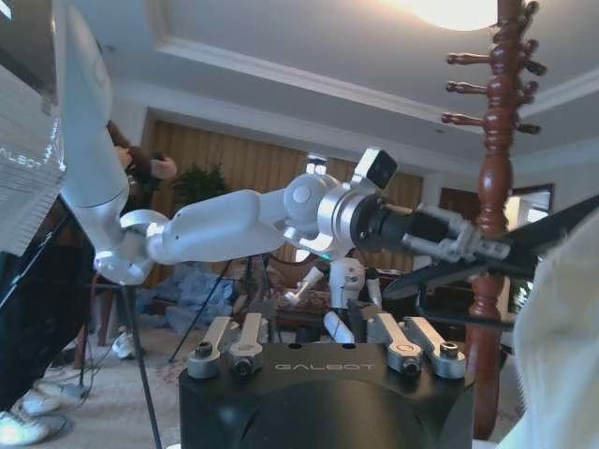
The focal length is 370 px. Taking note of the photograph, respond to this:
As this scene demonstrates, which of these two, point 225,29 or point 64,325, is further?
point 225,29

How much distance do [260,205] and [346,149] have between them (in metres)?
4.448

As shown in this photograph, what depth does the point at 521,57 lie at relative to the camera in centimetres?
91.5

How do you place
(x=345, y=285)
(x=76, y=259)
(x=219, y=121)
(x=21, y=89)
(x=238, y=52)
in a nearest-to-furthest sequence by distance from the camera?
(x=21, y=89) → (x=76, y=259) → (x=345, y=285) → (x=238, y=52) → (x=219, y=121)

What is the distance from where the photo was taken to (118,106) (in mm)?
4096

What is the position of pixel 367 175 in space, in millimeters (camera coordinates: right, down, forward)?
(85, -62, 435)

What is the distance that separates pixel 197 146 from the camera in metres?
4.913

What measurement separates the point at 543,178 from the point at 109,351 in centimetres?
489.1

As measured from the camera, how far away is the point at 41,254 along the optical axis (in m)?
1.413

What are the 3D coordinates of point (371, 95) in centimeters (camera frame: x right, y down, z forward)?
(78.2, -136.5, 378.5)

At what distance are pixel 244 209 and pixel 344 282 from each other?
2332 millimetres

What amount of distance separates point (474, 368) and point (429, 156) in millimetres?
4537

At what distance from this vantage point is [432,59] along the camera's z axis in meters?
3.023

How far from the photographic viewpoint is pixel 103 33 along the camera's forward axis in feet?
10.356

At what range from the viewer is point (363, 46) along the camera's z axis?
2.995 meters

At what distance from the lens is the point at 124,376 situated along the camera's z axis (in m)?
2.237

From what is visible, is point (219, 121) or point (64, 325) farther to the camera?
point (219, 121)

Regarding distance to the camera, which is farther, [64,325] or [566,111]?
[566,111]

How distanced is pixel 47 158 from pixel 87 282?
5.175 ft

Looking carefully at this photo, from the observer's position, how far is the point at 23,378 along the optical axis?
1.487 metres

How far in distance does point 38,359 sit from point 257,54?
2984mm

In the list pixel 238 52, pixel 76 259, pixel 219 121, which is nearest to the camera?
pixel 76 259

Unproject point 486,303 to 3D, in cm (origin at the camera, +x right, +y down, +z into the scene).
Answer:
(47.9, 19.2, 91.5)
